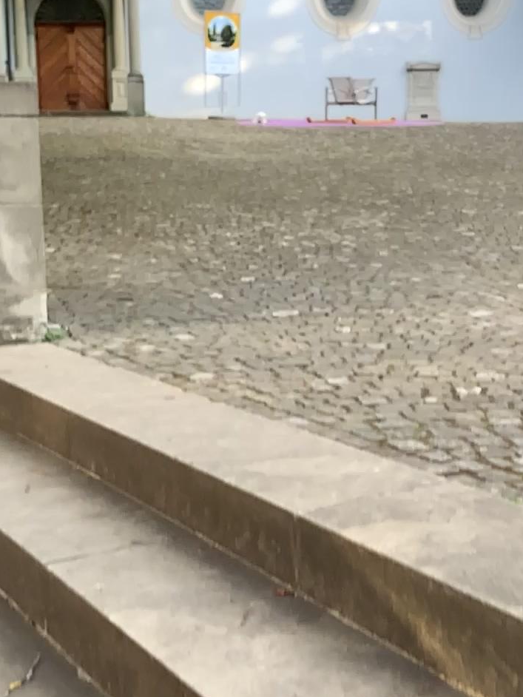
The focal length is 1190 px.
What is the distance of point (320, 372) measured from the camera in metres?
3.46

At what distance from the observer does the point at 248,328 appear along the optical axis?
13.0 feet

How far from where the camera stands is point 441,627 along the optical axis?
181 centimetres

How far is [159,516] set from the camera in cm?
258

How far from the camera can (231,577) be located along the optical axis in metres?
2.19

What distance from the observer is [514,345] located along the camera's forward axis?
12.1 feet

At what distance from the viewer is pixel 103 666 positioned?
6.73ft

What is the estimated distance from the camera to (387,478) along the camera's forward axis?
7.18 ft

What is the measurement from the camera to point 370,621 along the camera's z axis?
1.93 m
